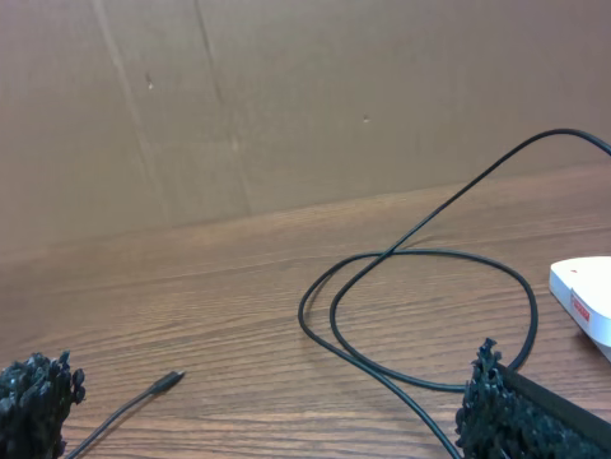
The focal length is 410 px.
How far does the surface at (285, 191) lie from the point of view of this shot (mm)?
about 641 mm
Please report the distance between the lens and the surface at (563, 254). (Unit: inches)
about 17 in
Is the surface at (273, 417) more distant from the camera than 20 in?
no
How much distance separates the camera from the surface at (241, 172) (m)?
about 0.63 m
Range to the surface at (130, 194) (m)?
about 0.66 m
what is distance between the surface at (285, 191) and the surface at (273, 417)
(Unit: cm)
about 39 cm
